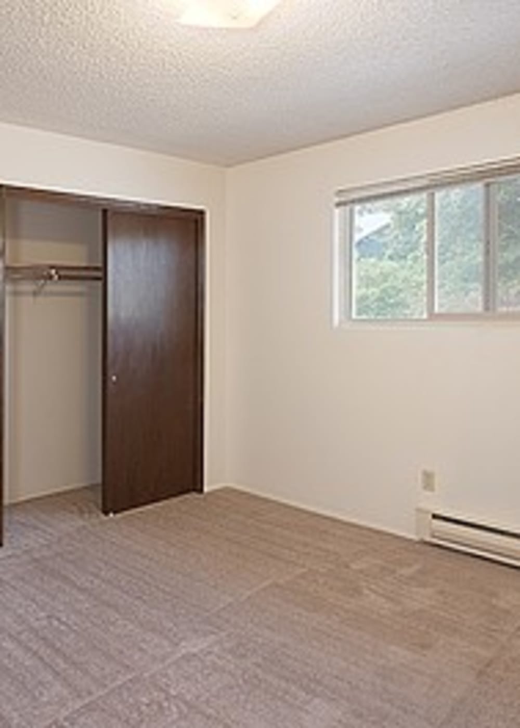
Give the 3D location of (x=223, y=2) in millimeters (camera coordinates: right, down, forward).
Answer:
(-116, -1161, 2074)

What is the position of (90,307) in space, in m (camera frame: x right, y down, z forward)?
(-1.26, -0.42, 4.78)

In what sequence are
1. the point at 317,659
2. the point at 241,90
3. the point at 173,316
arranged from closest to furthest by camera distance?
the point at 317,659 < the point at 241,90 < the point at 173,316

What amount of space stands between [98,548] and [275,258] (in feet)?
7.06

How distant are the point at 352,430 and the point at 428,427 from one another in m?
0.52

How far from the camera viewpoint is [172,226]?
14.4 feet

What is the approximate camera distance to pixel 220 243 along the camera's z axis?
468 cm

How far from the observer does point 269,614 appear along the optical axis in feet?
9.00

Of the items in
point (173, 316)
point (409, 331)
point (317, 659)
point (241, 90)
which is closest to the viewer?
point (317, 659)

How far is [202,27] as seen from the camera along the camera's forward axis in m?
2.37

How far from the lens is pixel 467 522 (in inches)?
133

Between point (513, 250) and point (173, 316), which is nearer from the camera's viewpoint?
point (513, 250)

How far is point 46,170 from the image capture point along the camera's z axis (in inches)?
147

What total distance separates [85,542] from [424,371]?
2119 millimetres

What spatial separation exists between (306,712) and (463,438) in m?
1.82

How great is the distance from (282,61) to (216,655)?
238 cm

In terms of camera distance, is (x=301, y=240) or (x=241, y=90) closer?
(x=241, y=90)

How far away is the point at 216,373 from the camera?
4734mm

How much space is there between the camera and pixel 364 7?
7.34 ft

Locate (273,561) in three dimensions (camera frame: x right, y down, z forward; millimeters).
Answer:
(68, 1018, 3328)

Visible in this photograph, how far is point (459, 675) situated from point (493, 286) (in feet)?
6.30

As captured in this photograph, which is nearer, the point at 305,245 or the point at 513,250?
the point at 513,250

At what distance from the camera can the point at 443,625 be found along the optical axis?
2.63 meters
